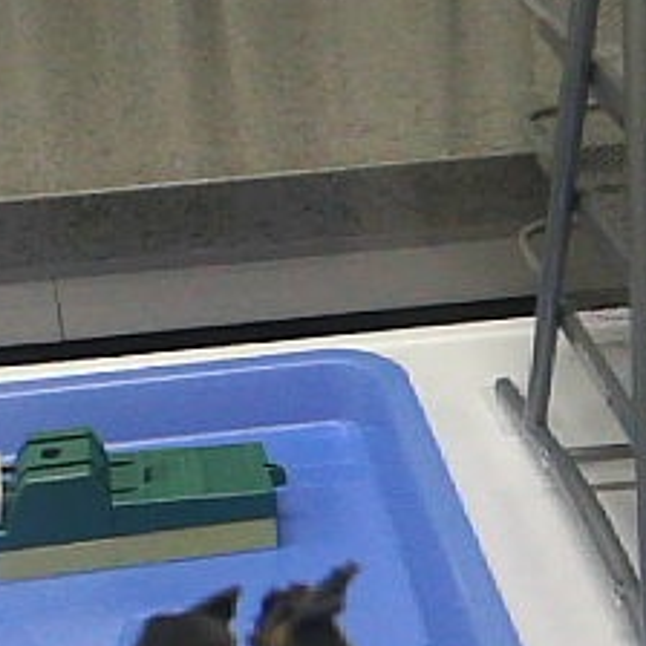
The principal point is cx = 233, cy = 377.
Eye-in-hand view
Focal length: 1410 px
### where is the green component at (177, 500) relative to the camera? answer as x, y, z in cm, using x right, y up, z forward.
(-2.3, -5.0, 57.6)

